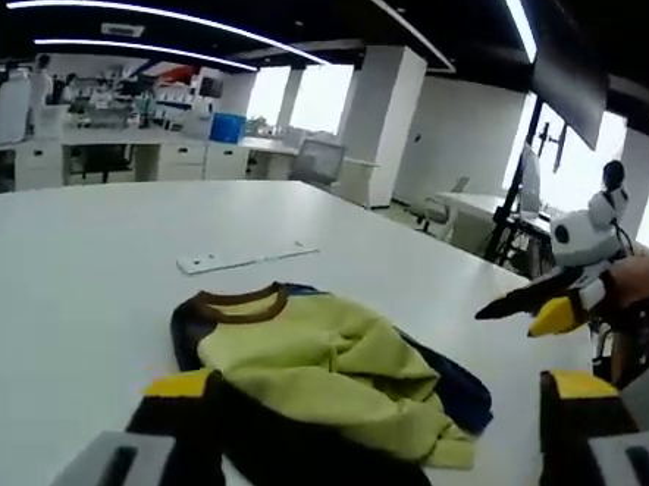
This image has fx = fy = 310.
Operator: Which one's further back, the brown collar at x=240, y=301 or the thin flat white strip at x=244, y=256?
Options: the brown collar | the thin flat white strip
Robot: the thin flat white strip
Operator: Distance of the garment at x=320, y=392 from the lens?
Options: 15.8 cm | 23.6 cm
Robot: 23.6 cm
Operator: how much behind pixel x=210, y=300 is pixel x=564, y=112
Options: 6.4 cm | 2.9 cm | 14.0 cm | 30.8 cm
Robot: 30.8 cm
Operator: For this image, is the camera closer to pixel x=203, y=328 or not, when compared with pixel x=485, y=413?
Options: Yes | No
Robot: No
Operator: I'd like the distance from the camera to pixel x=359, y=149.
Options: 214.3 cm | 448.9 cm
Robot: 448.9 cm
